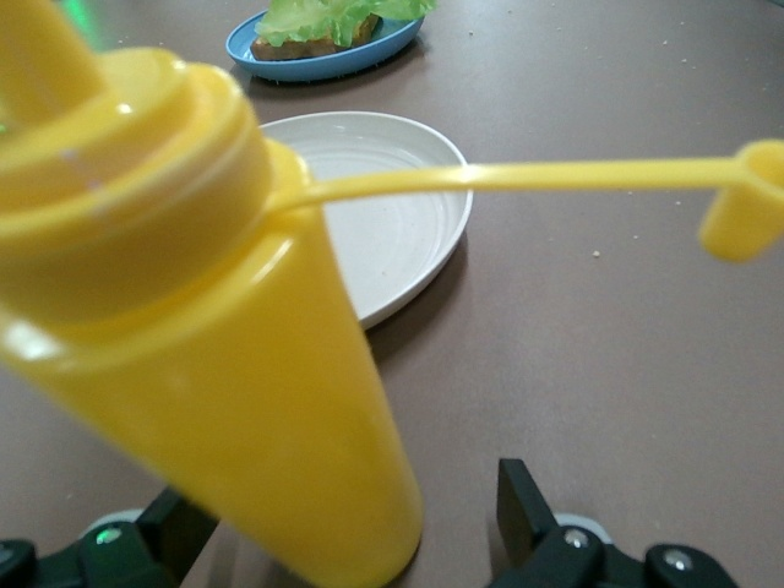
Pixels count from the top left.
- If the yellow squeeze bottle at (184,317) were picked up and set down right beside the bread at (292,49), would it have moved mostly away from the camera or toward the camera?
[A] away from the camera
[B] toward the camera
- [A]
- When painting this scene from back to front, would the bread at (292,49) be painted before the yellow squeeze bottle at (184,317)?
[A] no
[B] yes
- [B]
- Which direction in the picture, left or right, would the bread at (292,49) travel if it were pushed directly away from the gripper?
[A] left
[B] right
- [A]
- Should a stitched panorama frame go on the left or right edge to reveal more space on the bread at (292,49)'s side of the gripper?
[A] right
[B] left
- [B]
